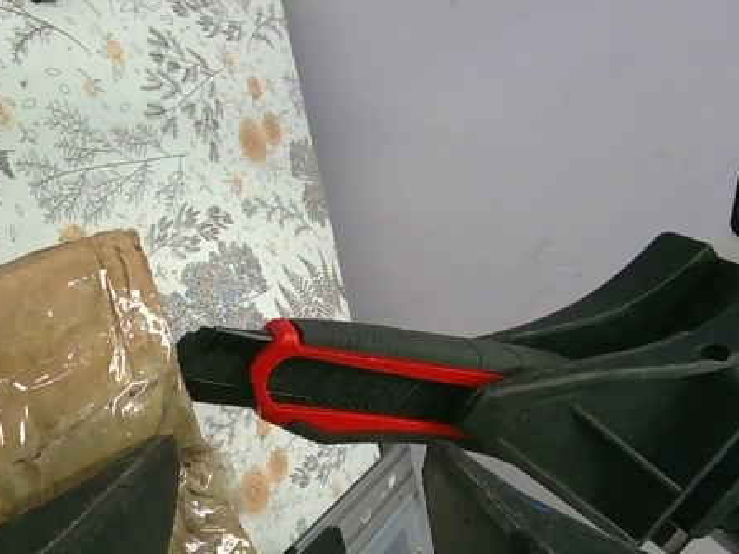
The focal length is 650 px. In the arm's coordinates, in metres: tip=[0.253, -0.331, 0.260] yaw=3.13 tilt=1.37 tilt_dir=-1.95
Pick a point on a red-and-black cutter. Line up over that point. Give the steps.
Red-and-black cutter: at (330, 381)
Spot straight below the gripper: (216, 460)
Offset right in the picture ≈ 0.014 m
Offset up in the picture ≈ 0.020 m
Picture right, in the arm's axes = (cos(yaw), sin(yaw)) = (cos(3.13), sin(3.13)) = (-1.000, 0.012)
Picture up, in the arm's axes = (-sin(yaw), cos(yaw)) = (-0.012, -1.000)
Move = offset right * picture right + offset up * picture up = 0.014 * (-1.000, 0.012) + 0.020 * (-0.012, -1.000) = (-0.014, -0.020) m
Target = tip + move = (0.253, -0.331) + (-0.014, -0.020) = (0.239, -0.351) m
Length of the move = sqrt((-0.014)^2 + (-0.020)^2) = 0.024 m
Lined up already (within 0.02 m)? 0.024 >= 0.02, so no
